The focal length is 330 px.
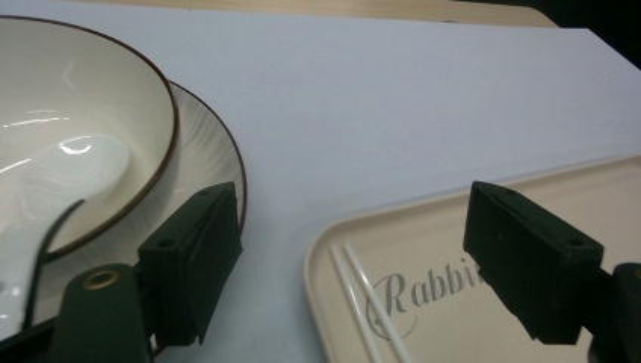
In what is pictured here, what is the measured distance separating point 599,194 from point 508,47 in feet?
0.73

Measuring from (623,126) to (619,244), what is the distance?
194 mm

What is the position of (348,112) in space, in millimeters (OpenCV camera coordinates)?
(22, -56, 265)

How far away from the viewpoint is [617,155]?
0.33 m

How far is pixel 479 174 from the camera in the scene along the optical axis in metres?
0.26

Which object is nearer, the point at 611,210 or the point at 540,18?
the point at 611,210

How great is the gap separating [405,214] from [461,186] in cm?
6.6

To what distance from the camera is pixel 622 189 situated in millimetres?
291

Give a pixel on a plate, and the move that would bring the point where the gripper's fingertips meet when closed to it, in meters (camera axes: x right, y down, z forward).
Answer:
(215, 152), offset (-0.069, -0.024, 0.070)

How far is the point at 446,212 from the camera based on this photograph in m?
0.23

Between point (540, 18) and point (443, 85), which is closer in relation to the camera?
point (443, 85)

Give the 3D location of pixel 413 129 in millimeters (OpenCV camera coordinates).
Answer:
(77, -44, 273)

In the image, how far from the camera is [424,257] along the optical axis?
200 millimetres

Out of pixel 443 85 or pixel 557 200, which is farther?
pixel 443 85

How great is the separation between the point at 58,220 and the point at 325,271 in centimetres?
13.5

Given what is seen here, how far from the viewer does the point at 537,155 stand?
29.5cm

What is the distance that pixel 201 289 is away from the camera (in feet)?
0.24

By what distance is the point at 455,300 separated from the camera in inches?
7.46
